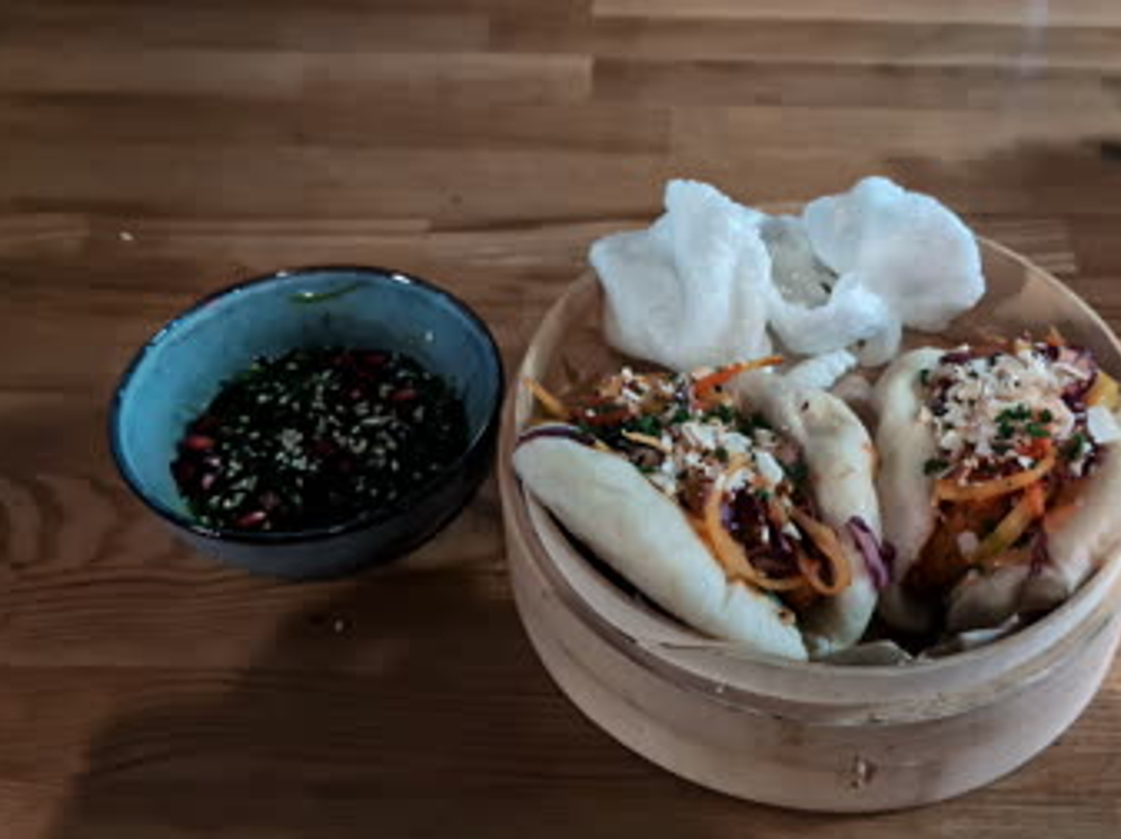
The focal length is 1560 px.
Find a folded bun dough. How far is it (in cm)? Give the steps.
Location: (683, 551)
Endpoints: (530, 491), (876, 534)
Size in pixels = √((876 − 530)² + (534 − 491)²) = 349 px
Physical size ≈ 9.4 cm
Distance from the camera = focal length × physical size / size in pixels = 1560 × 9.4 / 349 = 42.0 cm
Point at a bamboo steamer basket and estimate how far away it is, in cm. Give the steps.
Location: (813, 700)
Endpoints: (520, 607), (1112, 654)
Size in pixels = √((1112 − 520)² + (654 − 607)²) = 594 px
Physical size ≈ 15.8 cm
Distance from the camera = focal length × physical size / size in pixels = 1560 × 15.8 / 594 = 41.5 cm
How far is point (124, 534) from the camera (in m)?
0.495
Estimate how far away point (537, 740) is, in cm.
45.2
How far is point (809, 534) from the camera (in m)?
0.432
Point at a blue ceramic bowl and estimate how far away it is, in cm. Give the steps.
Location: (281, 331)
Endpoints: (111, 431), (500, 377)
Size in pixels = √((500 − 111)² + (431 − 377)²) = 393 px
Physical size ≈ 12.4 cm
Distance from the camera = focal length × physical size / size in pixels = 1560 × 12.4 / 393 = 49.2 cm
